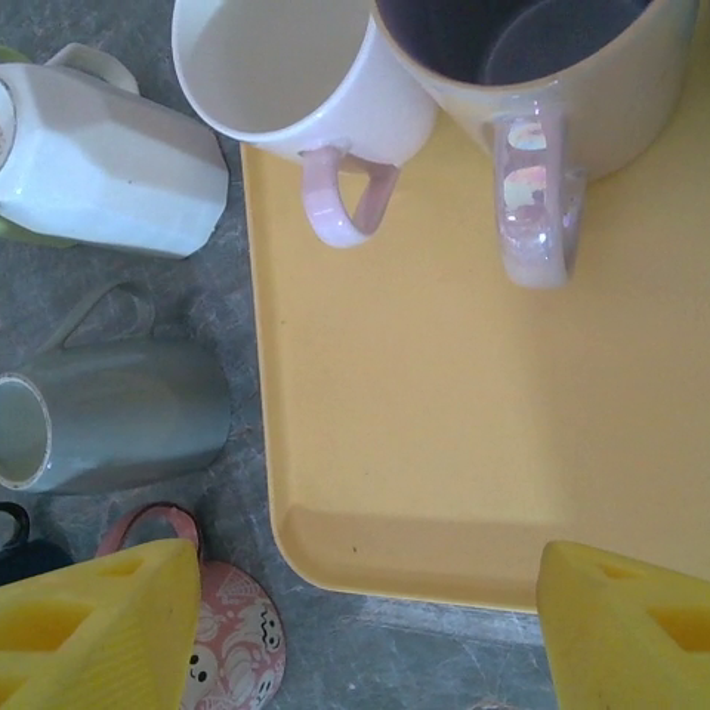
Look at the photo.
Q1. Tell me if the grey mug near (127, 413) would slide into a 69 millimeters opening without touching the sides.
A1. no

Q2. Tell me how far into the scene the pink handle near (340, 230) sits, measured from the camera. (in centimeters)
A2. 20.2 centimeters

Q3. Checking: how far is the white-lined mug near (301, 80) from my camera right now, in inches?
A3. 10.0 inches

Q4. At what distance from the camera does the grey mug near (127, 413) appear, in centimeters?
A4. 27.4 centimeters

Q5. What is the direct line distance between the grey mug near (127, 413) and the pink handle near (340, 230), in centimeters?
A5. 14.6 centimeters

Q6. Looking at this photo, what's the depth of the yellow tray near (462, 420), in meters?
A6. 0.269 meters

